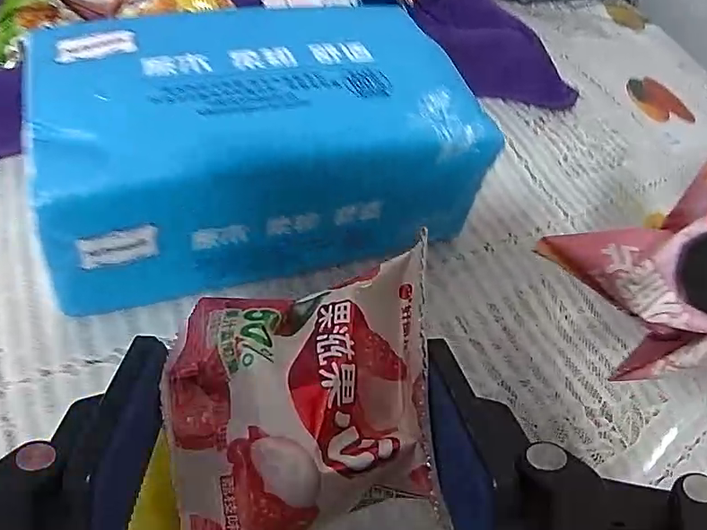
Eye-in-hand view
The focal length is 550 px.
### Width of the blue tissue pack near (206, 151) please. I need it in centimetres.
9.7 cm

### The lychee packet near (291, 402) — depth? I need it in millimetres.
101 mm

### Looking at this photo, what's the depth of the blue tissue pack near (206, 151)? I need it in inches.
5.9 in

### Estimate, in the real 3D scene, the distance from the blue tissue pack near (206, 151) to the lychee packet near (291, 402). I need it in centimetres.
7.4 cm

